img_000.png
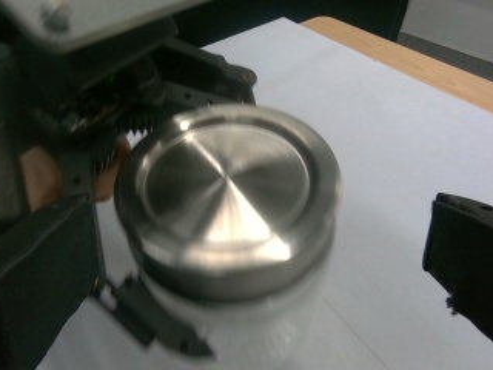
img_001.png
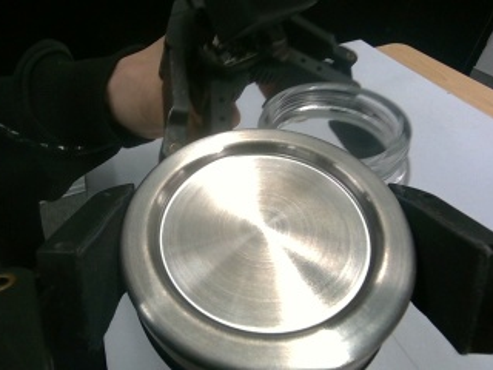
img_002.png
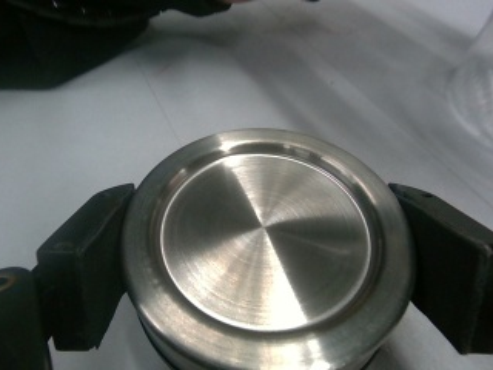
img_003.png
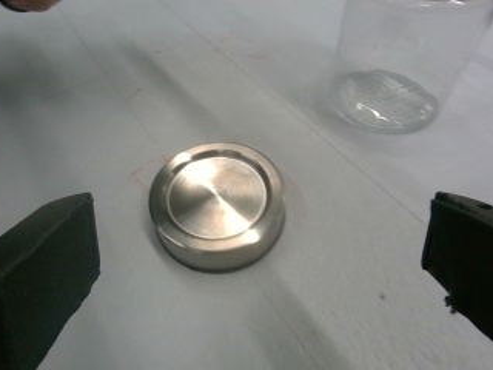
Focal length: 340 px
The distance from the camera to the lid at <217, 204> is 6.7 inches.
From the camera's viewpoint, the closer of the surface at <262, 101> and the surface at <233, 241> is the surface at <233, 241>.
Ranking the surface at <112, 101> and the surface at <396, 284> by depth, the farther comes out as the surface at <112, 101>.
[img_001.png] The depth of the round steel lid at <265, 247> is 3.1 inches.
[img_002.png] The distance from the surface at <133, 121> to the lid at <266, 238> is 4.4 inches.
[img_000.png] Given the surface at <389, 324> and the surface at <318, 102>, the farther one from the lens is the surface at <318, 102>.
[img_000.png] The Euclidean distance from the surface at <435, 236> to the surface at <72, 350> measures 9.6 inches.
